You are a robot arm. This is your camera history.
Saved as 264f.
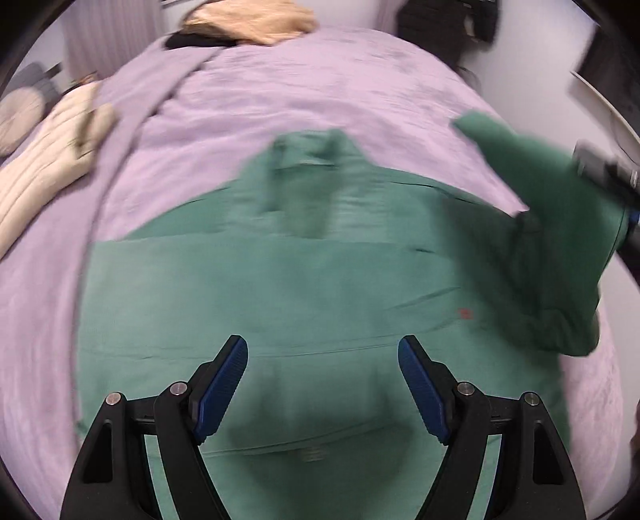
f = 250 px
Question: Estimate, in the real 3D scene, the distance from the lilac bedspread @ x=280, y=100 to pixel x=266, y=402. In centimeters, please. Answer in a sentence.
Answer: The distance from the lilac bedspread @ x=280, y=100 to pixel x=266, y=402 is 34.9 cm.

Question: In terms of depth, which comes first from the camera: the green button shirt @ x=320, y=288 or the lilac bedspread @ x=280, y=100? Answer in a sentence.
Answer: Comparing how far the green button shirt @ x=320, y=288 and the lilac bedspread @ x=280, y=100 are from the camera, the nearer is the green button shirt.

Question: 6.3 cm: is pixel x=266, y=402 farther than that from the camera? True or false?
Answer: True.

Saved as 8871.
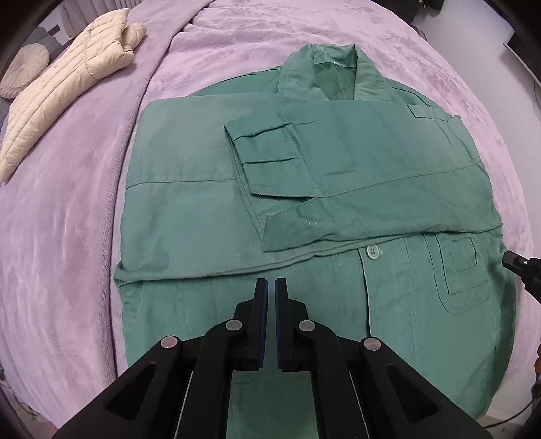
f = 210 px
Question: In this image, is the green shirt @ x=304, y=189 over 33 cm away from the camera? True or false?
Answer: False.

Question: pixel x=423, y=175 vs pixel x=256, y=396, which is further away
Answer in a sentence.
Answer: Between pixel x=423, y=175 and pixel x=256, y=396, the object deeper in the scene is pixel x=423, y=175.

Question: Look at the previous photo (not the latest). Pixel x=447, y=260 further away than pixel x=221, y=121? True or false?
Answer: False.

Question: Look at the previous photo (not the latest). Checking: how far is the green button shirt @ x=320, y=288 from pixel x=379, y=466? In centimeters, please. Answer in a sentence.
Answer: A straight line from the green button shirt @ x=320, y=288 to pixel x=379, y=466 would be 14.0 cm long.

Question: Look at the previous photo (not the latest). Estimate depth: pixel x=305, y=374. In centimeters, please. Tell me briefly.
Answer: Measured from the camera, pixel x=305, y=374 is 15.0 cm away.

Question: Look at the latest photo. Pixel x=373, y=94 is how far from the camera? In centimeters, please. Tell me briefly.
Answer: The range from the camera to pixel x=373, y=94 is 21.4 cm.

